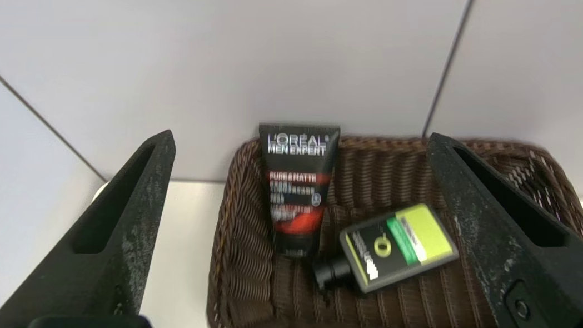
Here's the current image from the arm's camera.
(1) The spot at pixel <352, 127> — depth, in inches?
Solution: I'd estimate 14 in.
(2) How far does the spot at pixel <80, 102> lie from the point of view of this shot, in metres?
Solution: 0.35 m.
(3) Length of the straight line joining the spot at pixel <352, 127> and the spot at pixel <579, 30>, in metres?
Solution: Estimated: 0.18 m.
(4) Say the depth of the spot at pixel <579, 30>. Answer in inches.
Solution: I'd estimate 10 in.
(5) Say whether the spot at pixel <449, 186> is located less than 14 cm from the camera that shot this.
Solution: yes
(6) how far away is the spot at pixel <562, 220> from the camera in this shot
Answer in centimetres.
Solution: It's roughly 30 cm from the lens.
